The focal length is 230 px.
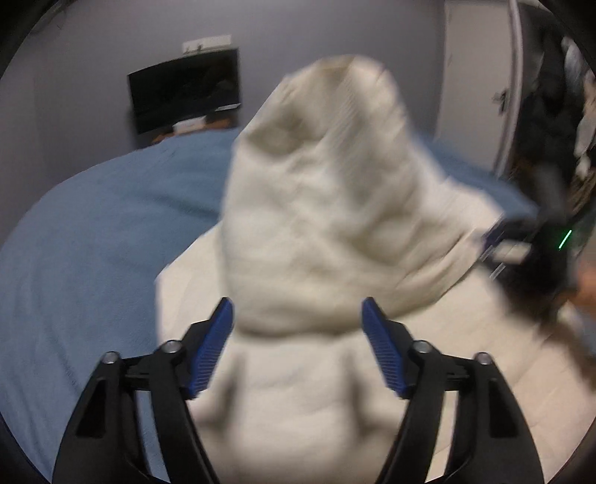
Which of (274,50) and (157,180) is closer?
(157,180)

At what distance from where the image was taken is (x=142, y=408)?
0.416 ft

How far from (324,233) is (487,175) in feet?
1.88

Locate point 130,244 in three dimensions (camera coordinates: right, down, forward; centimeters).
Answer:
(-24.2, -0.3, 27.0)

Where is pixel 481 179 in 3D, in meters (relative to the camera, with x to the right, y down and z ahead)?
(0.448, -0.164, 0.414)

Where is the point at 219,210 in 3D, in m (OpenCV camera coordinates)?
(-0.117, -0.053, 0.329)

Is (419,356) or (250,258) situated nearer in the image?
(419,356)

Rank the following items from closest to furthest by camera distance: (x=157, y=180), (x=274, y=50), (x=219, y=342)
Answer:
1. (x=219, y=342)
2. (x=157, y=180)
3. (x=274, y=50)

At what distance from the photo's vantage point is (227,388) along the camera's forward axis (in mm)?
145

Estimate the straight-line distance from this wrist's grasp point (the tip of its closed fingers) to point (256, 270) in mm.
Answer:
47

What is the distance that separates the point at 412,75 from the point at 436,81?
1.257 feet

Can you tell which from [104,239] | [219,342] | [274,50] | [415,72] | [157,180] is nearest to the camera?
[219,342]

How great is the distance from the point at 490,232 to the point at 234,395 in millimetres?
304

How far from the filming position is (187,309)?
19.5 cm

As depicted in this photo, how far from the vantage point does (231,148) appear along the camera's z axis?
51.7 centimetres

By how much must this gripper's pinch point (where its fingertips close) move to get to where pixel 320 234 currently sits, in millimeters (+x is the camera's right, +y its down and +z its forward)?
(16, -43, 36)

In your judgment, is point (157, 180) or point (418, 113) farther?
point (418, 113)

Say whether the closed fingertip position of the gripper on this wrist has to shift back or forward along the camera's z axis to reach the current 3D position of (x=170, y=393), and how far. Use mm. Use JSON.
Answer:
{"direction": "back", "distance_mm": 81}

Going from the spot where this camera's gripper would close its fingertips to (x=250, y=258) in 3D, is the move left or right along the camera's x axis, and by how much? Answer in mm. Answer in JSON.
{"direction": "left", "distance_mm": 34}

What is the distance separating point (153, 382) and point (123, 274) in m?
0.25

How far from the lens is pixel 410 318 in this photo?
17.3cm

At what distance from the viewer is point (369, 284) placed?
16.2 cm

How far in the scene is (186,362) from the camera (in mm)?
66

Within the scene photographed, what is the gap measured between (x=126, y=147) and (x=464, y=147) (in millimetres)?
2855

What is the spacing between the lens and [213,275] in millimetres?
225

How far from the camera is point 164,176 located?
1.394ft
